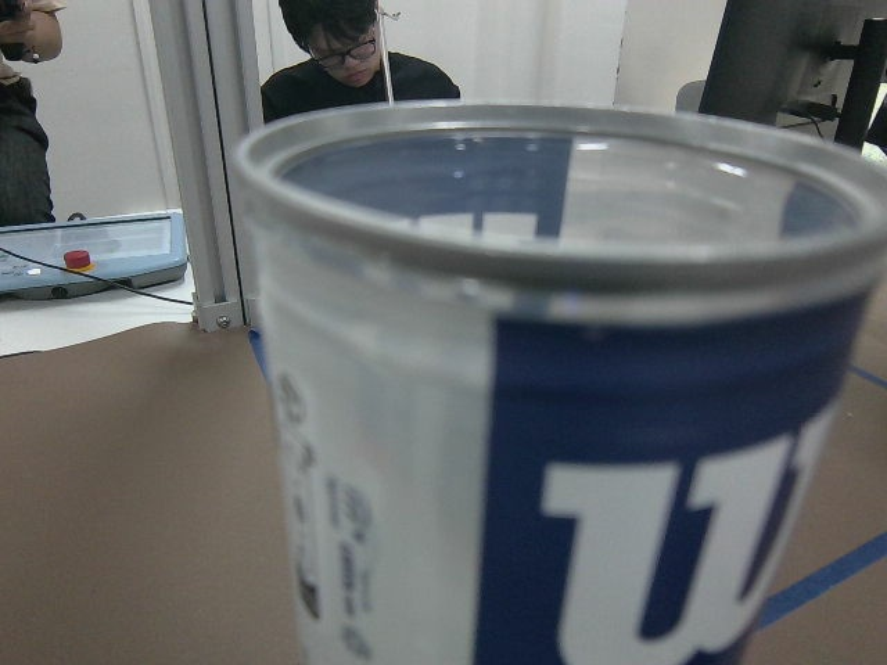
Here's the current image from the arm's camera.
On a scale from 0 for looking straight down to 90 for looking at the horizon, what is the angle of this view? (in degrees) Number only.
61
